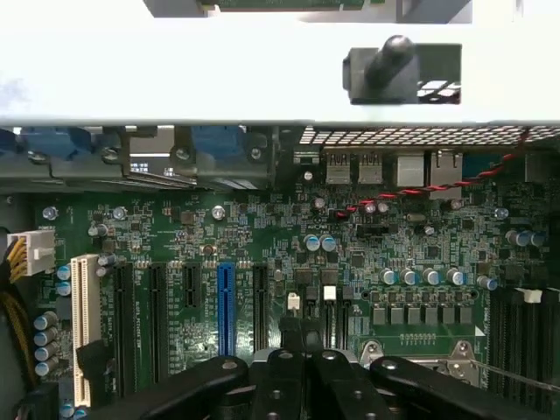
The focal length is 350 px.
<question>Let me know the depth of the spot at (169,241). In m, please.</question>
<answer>0.205 m</answer>
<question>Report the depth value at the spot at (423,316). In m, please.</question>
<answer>0.205 m</answer>
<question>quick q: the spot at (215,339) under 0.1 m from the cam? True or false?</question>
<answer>False</answer>
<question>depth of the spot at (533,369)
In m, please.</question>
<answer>0.209 m</answer>
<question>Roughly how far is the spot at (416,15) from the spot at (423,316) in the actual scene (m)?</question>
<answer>0.176 m</answer>
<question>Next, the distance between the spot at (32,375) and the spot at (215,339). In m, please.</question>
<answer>0.110 m</answer>
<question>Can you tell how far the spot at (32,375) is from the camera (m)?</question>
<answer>0.202 m</answer>
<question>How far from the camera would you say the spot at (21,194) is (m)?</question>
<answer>0.198 m</answer>
